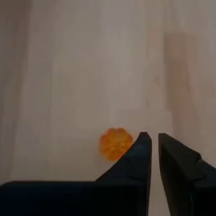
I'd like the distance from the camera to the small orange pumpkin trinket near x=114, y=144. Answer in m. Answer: 0.139 m
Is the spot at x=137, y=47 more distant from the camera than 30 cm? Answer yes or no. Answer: no
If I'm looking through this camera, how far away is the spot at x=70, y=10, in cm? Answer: 16.9 cm
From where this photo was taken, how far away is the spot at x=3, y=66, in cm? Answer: 15.3 cm
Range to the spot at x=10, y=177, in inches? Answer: 5.4 in
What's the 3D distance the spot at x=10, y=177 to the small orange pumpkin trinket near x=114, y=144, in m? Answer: 0.070 m
